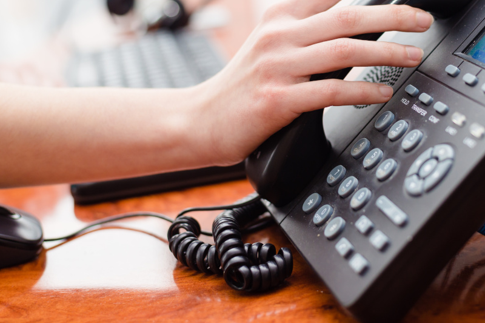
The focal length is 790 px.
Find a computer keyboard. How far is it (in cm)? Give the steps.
Location: (150, 73)
Endpoints: (144, 194), (154, 32)
Apparent span = √((154 - 144)² + (194 - 32)²) = 162 px
Physical span ≈ 17.0 cm
Depth = focal length · physical span / apparent span = 790 · 17.0 / 162 = 82.9 cm
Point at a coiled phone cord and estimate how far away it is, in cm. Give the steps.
Location: (230, 250)
Endpoints: (169, 228), (291, 272)
Apparent span = √((291 - 169)² + (272 - 228)²) = 130 px
Physical span ≈ 8.1 cm
Depth = focal length · physical span / apparent span = 790 · 8.1 / 130 = 49.2 cm
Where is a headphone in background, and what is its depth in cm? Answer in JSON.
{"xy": [173, 4], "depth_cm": 108.4}
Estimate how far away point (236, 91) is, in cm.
53.4
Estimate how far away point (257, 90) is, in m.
0.516
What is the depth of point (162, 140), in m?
0.566
